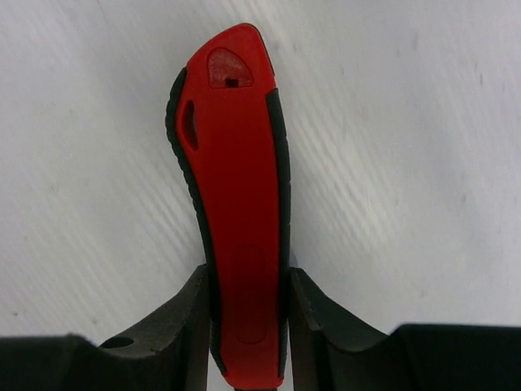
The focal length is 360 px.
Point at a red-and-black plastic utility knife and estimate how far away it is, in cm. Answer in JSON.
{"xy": [224, 121], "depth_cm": 11.4}
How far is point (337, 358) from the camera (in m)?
0.059
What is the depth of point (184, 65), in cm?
12.9
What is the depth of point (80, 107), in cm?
13.3
